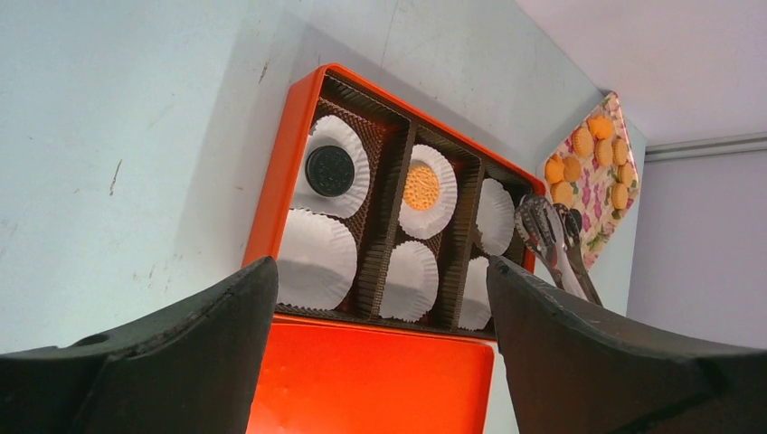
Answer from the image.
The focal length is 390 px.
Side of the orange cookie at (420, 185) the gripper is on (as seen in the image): left
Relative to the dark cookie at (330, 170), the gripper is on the right.
